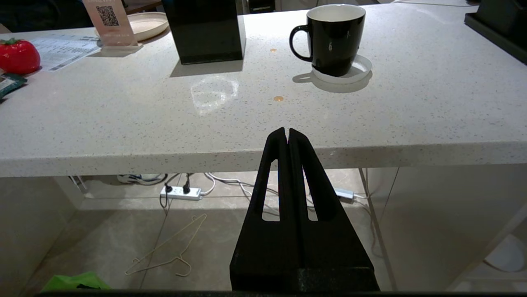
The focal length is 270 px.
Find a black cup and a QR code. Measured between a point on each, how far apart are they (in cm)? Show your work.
Black cup: pixel (334, 27), depth ~ 39.8 cm
QR code: pixel (112, 22), depth ~ 57.8 cm
Difference across the image ~ 44.5 cm
Depth difference = 57.8 - 39.8 = 18.0 cm
Total distance = sqrt(difference across the image**2 + depth difference**2) = sqrt(44.5**2 + 18.0**2) = 48.0 cm
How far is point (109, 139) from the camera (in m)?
0.36
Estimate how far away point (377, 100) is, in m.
0.40
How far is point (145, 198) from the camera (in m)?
1.41
